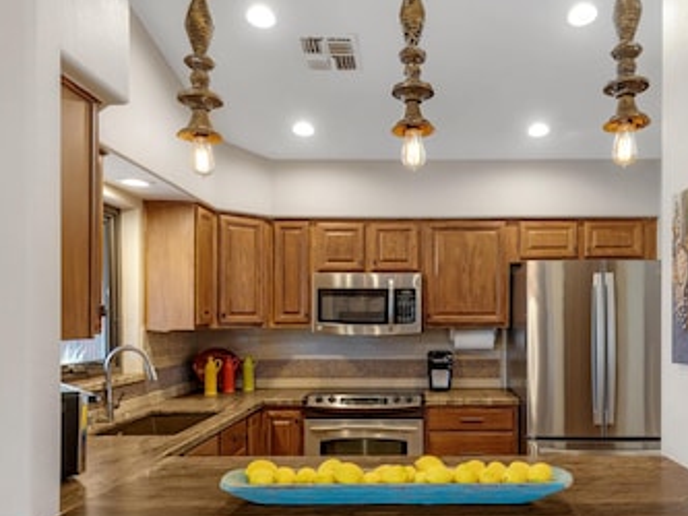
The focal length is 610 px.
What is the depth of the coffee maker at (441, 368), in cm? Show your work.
Edges: (440, 349), (440, 391)
Real size ≈ 30.3 cm
Size in pixels = 391 - 349 = 42 px
Distance from the camera = focal length × real size / size in pixels = 610 × 30.3 / 42 = 440.1 cm
